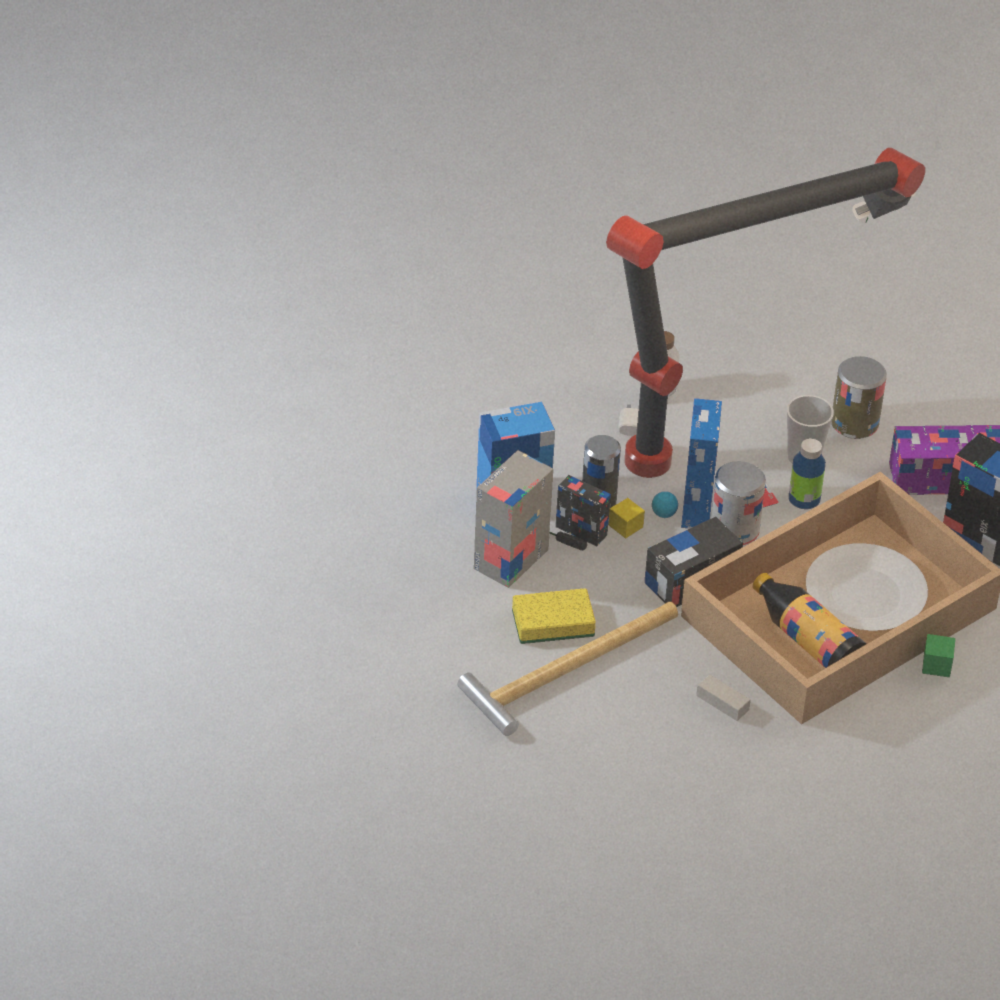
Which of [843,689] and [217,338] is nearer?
[843,689]

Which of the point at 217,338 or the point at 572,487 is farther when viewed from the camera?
the point at 217,338

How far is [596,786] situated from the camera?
4.47m

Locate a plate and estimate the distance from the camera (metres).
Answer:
(867, 586), 4.755 metres

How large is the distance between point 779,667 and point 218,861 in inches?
32.51

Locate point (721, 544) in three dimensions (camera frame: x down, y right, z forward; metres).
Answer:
(0.064, 0.319, 4.714)

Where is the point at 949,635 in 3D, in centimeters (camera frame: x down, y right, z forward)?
(19.4, 64.5, 469.5)

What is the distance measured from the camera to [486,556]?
15.506 ft

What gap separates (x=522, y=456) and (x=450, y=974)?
2.714 feet

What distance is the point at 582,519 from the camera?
478.6 centimetres

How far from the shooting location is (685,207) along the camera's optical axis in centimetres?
538.3

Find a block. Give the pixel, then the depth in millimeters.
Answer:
(723,697), 4565 millimeters

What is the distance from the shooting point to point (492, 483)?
4.66 meters

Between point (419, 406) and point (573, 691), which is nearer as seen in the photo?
point (573, 691)

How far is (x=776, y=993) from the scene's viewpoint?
422.6cm

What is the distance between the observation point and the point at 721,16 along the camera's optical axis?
227.29 inches

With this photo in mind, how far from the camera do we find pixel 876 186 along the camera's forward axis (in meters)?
4.82

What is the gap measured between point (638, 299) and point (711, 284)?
0.63m

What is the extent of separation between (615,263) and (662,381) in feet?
1.78
